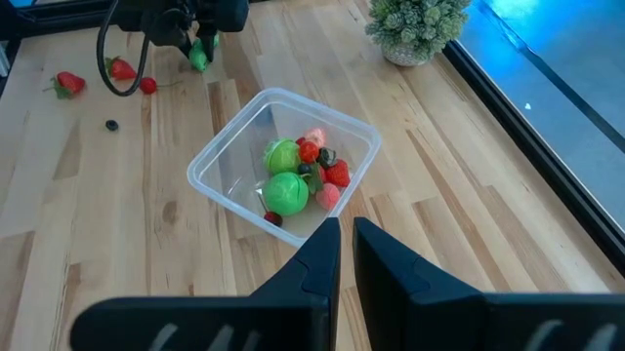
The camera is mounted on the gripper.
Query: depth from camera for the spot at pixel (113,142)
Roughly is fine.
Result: Maybe 455 millimetres.
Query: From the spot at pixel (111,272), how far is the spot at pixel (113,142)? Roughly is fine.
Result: That's roughly 199 millimetres.
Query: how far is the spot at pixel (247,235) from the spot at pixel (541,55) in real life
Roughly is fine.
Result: Roughly 2434 millimetres in a straight line.
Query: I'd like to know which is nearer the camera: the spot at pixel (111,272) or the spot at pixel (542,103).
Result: That's the spot at pixel (111,272).
